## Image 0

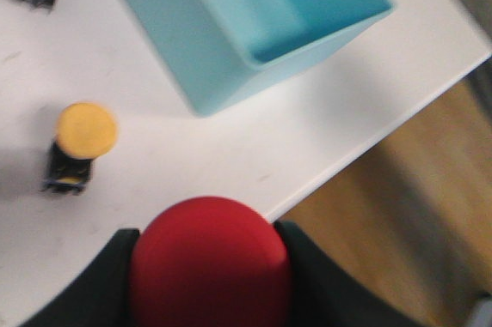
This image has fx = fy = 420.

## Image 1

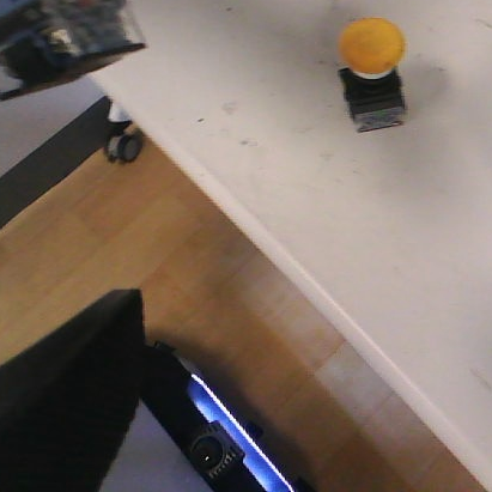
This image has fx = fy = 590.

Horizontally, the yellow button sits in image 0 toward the left.
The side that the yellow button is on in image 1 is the right.
